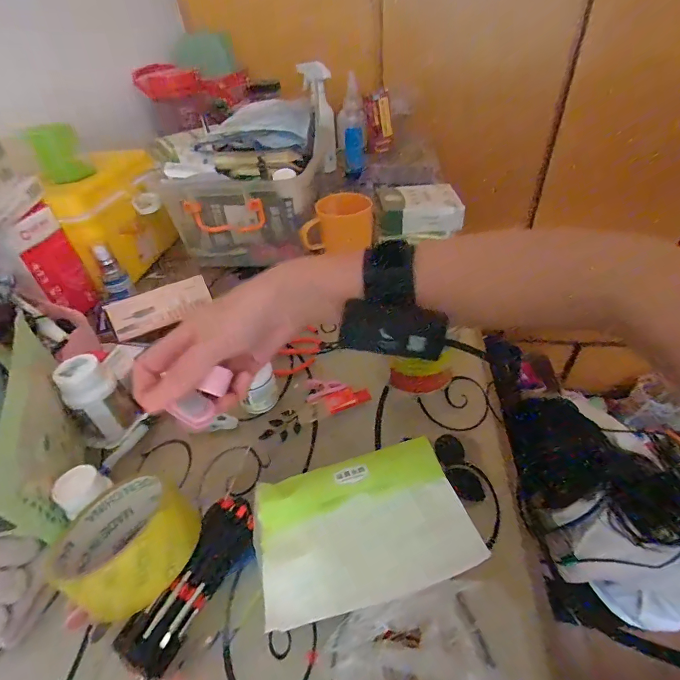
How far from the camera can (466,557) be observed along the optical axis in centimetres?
23.4

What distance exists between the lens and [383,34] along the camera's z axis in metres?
1.015

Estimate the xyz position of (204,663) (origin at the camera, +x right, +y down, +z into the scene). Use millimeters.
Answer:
(-93, 222, 262)

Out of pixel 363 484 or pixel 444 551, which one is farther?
pixel 363 484

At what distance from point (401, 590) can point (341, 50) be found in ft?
4.345

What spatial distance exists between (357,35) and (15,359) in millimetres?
1180

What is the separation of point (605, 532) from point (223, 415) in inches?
32.15

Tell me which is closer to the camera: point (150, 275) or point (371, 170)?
point (150, 275)

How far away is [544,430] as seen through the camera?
0.849m

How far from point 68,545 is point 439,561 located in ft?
0.841

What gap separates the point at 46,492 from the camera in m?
0.291

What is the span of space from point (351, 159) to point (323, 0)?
1.802ft

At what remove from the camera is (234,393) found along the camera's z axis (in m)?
0.305

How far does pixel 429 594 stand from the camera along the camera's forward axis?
22.3 centimetres

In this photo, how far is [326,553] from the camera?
23.9 cm

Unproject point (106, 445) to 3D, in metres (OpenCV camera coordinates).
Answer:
(-0.242, 0.109, 0.396)

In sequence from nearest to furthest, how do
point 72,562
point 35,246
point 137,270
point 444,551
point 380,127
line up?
point 444,551, point 72,562, point 35,246, point 137,270, point 380,127

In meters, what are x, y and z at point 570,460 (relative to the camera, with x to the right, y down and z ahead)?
(0.490, 0.255, 0.813)

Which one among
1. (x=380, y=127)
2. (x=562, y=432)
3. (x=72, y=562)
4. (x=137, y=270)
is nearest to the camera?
(x=72, y=562)

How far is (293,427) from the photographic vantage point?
399 mm

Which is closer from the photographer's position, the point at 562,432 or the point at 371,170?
the point at 562,432

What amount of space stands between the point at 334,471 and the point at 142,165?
592 millimetres

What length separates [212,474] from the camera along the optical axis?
0.367 m
